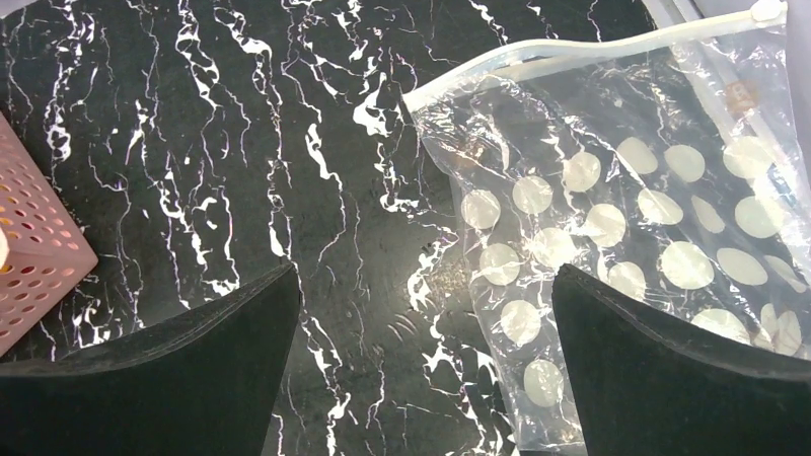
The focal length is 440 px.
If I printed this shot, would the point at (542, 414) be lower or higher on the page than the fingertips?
lower

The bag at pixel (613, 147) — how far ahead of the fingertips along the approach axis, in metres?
around 0.166 m

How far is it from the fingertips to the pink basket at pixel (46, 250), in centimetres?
around 35.3 cm

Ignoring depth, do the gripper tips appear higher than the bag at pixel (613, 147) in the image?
no

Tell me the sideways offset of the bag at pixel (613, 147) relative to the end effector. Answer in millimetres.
141 mm right

